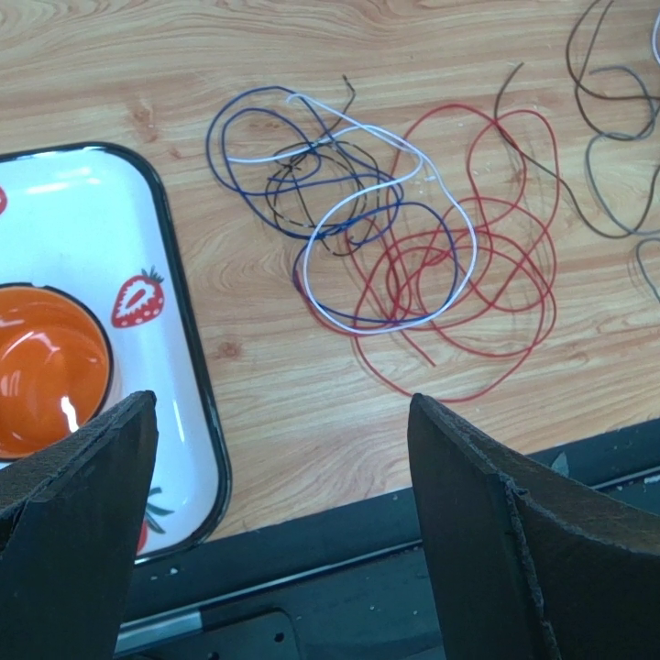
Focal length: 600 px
**Select right or left: where is the cup relative to the gripper jaws in the photo?
1. left 2. right**
1. left

**Does a 200 millimetres forward stroke of the gripper carry the fingertips past the cup?
1. Yes 2. No**
1. Yes

